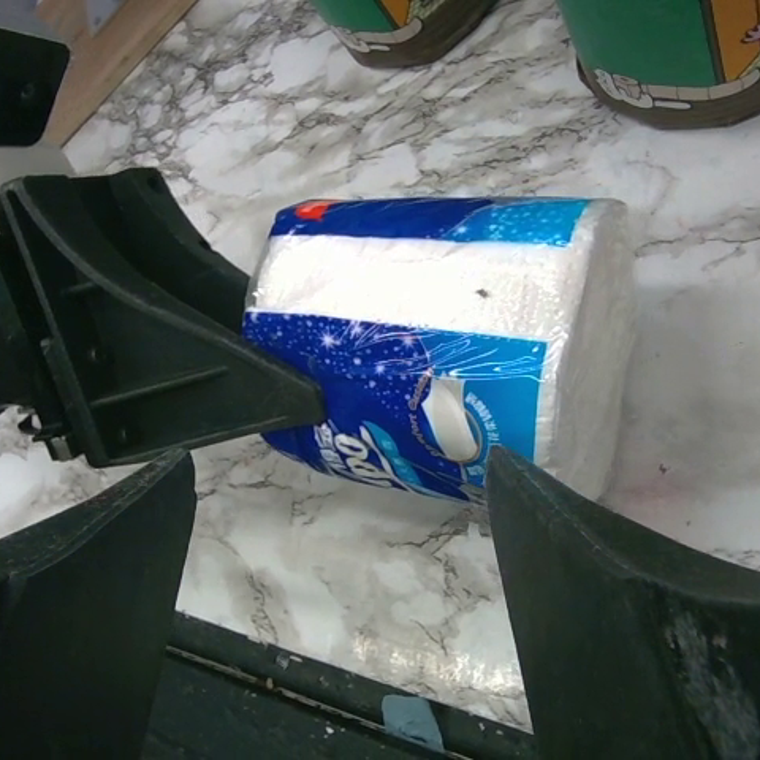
Query: Check whether the blue plastic-wrapped paper towel roll seen at (459,325) measures more than 0.2 m from side to side. True or false?
Result: False.
Query: Depth to the blue plastic-wrapped paper towel roll seen at (459,325), please.
Result: 0.172 m.
